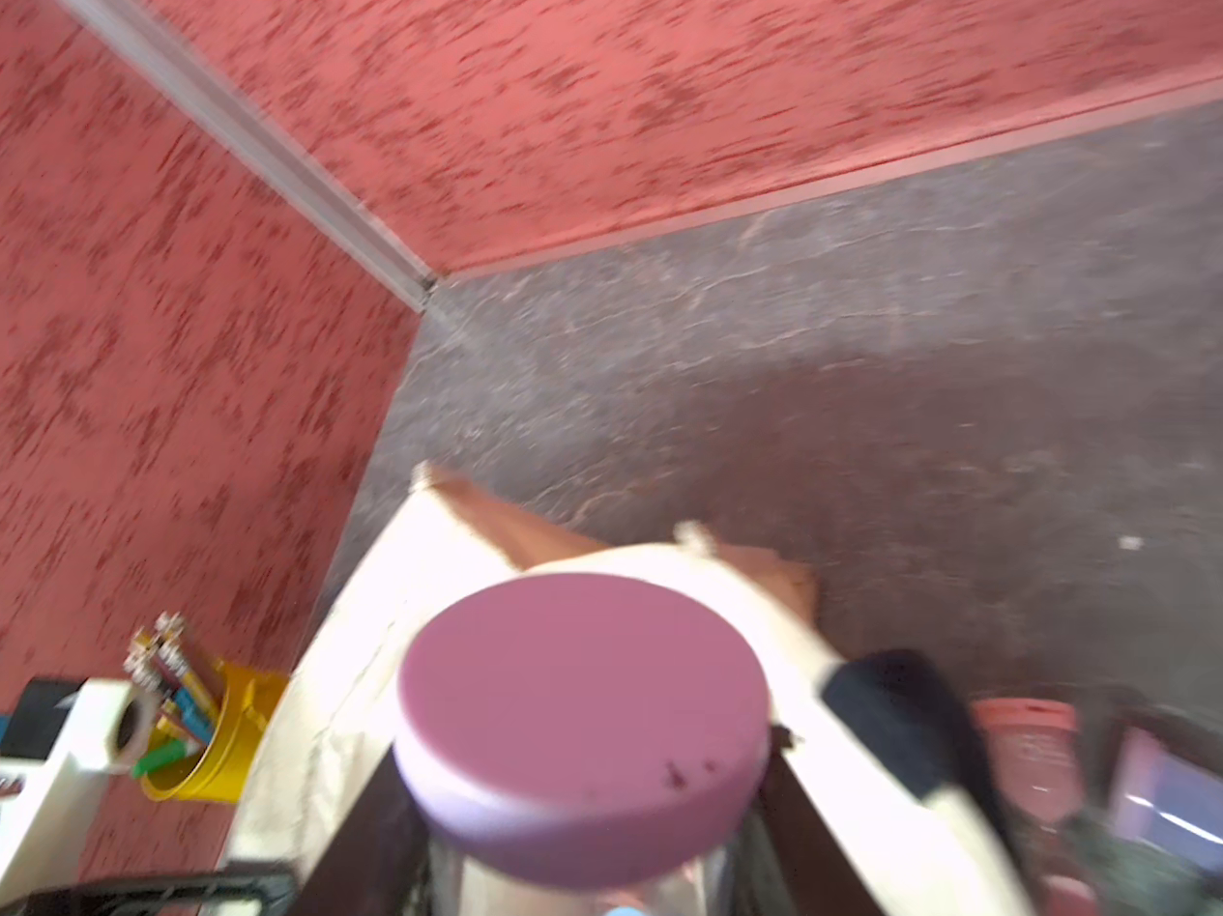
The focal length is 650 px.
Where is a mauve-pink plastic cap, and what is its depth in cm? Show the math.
Position in the image: (584, 696)
Edges: (398, 731), (768, 731)
Span in pixels = 768 - 398 = 370 px
Real span ~ 4.0 cm
Distance from the camera = focal length * real span / span in pixels = 650 * 4.0 / 370 = 7.0 cm
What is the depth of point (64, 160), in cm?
58.9
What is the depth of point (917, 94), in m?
0.510
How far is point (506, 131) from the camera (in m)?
0.646
